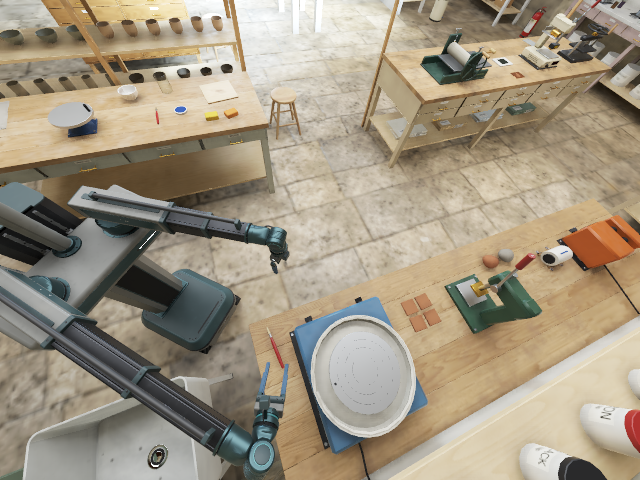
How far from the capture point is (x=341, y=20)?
15.048 feet

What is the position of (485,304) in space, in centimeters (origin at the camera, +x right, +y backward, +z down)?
(87.4, -123.5, 34.1)

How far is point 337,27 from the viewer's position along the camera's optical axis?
4439mm

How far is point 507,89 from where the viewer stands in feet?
7.68

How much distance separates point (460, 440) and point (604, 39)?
23.693 feet

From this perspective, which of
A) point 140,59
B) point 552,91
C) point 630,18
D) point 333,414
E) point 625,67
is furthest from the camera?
point 625,67

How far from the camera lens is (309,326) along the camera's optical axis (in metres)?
1.01

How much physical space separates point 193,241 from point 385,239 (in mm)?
1882

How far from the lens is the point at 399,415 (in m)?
0.87

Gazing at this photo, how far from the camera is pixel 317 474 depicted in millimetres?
889

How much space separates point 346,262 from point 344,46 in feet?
13.45

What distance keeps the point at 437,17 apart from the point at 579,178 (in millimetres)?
4321

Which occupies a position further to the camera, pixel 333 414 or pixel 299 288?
pixel 299 288

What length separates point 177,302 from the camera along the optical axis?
171.0cm

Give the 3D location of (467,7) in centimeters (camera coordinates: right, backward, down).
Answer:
(344.0, -545.5, -542.2)

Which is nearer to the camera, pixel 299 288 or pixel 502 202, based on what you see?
pixel 299 288

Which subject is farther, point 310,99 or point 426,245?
point 310,99

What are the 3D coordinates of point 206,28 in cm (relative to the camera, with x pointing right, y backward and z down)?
(-93.1, -192.0, -173.6)

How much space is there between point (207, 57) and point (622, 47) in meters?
6.96

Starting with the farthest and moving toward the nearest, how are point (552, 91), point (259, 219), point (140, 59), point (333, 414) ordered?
point (140, 59)
point (552, 91)
point (259, 219)
point (333, 414)

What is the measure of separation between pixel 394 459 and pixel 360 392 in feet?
1.13

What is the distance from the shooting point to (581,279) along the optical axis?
137.9 cm

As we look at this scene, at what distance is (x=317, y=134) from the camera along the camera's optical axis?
9.970ft
